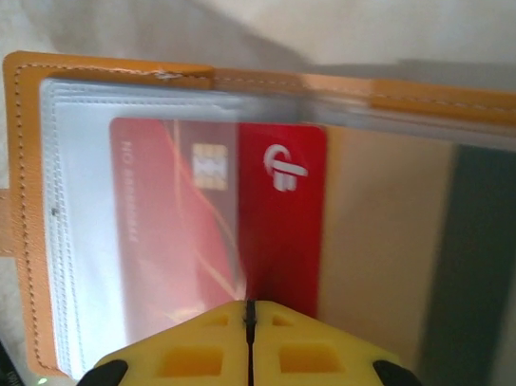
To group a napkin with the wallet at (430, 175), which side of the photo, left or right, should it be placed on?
Right.
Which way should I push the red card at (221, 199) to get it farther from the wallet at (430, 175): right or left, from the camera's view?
Left.
